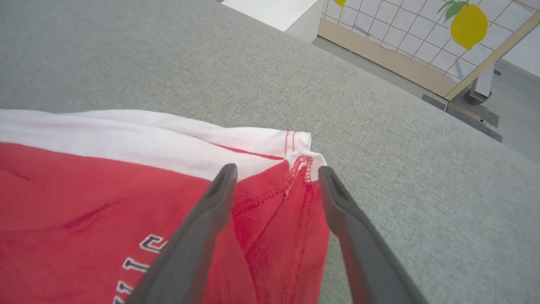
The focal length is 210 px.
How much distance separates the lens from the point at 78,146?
14.0cm

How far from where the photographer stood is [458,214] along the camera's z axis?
138mm

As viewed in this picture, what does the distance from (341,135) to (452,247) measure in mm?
101

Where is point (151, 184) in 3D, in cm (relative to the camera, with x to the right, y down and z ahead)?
(-7.2, 2.1, 12.7)

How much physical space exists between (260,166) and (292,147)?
0.027m

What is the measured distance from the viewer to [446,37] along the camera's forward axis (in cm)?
50.3

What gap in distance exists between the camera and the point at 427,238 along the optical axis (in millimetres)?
130

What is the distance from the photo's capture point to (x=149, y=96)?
175mm

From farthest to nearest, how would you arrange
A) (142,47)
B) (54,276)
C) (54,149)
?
(142,47) → (54,149) → (54,276)

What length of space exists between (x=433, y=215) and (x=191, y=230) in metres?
0.153

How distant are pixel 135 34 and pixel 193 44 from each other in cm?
6.6

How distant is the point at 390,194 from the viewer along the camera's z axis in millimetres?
143

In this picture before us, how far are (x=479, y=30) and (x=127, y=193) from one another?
721mm

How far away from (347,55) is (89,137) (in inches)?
30.27

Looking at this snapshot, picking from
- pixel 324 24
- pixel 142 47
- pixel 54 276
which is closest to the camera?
pixel 54 276

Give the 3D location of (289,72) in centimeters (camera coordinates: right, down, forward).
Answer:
(1.9, -7.3, 19.3)

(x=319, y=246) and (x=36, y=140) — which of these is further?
(x=36, y=140)

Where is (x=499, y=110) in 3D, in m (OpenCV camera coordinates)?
(0.721, -0.126, 0.620)

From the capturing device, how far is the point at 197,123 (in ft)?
0.520

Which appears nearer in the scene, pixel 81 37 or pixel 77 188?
pixel 77 188

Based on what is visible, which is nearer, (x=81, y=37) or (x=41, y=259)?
(x=41, y=259)

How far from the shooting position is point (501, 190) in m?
0.147

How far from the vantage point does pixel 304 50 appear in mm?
211
